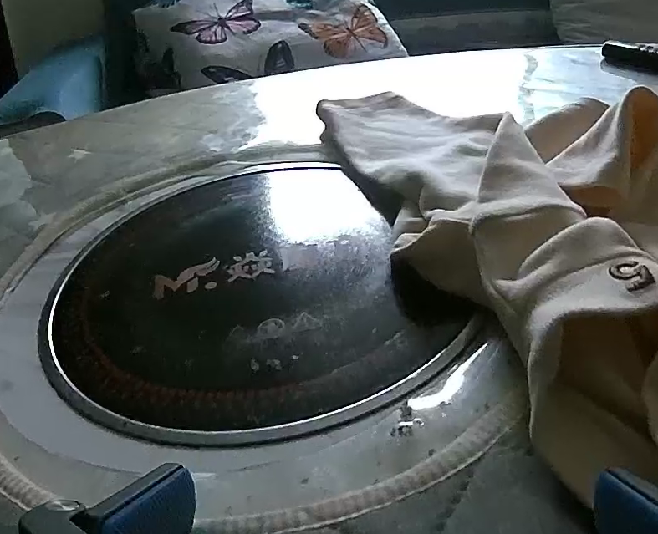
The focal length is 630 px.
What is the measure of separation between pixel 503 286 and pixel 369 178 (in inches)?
6.57

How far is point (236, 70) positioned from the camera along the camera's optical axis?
1462mm

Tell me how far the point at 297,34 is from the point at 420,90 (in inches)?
42.92

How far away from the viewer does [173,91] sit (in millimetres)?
1513

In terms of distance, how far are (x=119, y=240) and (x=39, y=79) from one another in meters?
1.224

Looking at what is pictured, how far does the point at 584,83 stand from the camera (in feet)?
1.745

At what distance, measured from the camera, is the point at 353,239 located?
334 millimetres

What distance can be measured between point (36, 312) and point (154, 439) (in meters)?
0.133

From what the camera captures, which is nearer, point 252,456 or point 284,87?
point 252,456

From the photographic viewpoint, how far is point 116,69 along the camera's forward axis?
1.676m

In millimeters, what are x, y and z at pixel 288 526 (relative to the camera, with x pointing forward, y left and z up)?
(190, 14, -83)

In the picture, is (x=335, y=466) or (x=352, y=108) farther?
(x=352, y=108)

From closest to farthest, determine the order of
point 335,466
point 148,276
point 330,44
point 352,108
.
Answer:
point 335,466 < point 148,276 < point 352,108 < point 330,44

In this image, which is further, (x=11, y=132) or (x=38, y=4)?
(x=38, y=4)

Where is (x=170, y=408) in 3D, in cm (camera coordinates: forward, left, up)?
(24.6, 6.6, -5.7)

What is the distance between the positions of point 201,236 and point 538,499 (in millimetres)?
244

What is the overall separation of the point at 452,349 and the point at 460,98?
316mm

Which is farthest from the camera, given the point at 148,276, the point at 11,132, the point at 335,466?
the point at 11,132

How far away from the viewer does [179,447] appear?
0.743 ft

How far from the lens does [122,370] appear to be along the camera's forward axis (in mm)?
268

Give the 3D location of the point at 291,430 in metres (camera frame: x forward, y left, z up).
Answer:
(0.227, 0.015, -0.061)

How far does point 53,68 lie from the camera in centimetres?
143.8

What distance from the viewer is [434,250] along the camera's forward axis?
283mm
